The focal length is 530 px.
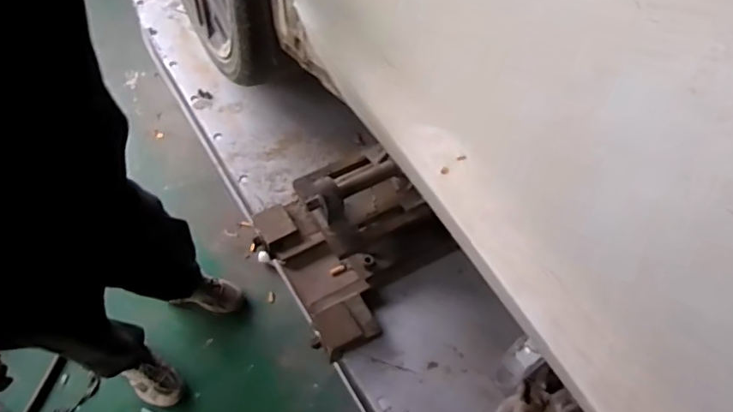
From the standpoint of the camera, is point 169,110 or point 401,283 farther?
point 169,110

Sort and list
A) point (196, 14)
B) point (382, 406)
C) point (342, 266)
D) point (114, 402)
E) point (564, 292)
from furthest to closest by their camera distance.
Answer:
1. point (114, 402)
2. point (196, 14)
3. point (342, 266)
4. point (382, 406)
5. point (564, 292)

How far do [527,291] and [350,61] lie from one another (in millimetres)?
355

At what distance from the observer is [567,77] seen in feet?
1.214

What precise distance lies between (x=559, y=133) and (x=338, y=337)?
66.1 centimetres

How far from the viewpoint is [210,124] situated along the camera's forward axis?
1.305 m

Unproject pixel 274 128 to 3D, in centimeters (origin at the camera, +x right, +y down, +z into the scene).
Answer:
(-23.2, -19.2, 132.1)

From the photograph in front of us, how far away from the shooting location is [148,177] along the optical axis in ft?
5.884

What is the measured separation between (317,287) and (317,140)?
41.3cm

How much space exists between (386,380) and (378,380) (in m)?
0.014

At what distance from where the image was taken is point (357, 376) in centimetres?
99.0

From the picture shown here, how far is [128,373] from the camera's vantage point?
1.412 m

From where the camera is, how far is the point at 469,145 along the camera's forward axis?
536 millimetres

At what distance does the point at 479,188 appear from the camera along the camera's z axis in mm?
538

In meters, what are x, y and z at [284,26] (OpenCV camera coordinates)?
(-0.133, -0.284, 0.848)

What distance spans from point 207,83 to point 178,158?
24.06 inches

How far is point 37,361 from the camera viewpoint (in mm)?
1453

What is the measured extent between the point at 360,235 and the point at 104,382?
3.332 feet

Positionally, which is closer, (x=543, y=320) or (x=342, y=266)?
(x=543, y=320)

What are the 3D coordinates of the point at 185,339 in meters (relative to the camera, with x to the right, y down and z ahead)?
(-0.532, 0.392, 1.505)

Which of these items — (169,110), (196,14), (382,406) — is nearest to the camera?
(382,406)

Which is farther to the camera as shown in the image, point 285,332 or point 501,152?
point 285,332

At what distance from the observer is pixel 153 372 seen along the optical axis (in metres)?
1.416
